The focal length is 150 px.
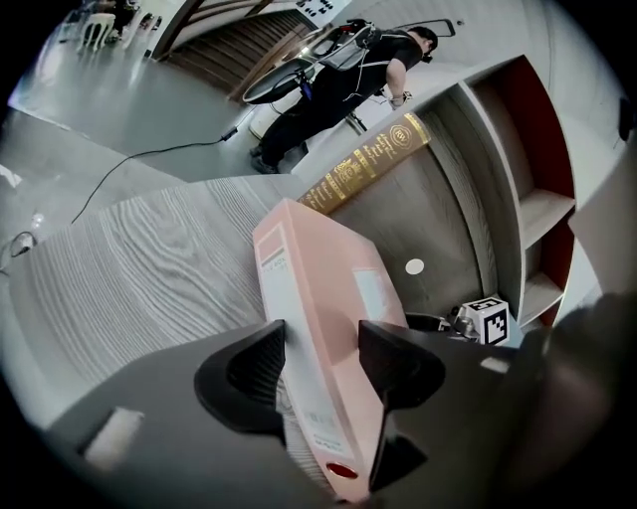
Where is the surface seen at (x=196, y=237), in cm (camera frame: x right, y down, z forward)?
(-10.6, -1.3, 10.8)

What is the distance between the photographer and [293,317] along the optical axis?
0.089 m

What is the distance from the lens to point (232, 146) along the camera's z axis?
93.9cm

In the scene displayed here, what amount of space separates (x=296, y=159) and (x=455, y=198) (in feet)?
6.128

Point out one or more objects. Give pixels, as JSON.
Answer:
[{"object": "shelf", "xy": [149, 278]}]

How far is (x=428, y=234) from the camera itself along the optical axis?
12.65 inches

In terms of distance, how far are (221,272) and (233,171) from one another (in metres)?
1.044

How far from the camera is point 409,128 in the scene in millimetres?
131

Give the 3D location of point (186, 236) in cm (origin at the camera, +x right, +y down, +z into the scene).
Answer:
(-11.1, -1.3, 10.1)

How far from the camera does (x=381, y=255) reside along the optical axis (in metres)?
0.385

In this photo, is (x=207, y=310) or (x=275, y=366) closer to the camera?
(x=275, y=366)

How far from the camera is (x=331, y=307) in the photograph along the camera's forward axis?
9.6 cm

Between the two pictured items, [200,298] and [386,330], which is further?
[200,298]

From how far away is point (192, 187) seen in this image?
0.393ft

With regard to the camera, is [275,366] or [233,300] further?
[233,300]

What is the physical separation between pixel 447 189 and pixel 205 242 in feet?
1.422

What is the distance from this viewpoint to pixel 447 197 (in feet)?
0.882

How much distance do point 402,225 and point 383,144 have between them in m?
0.231
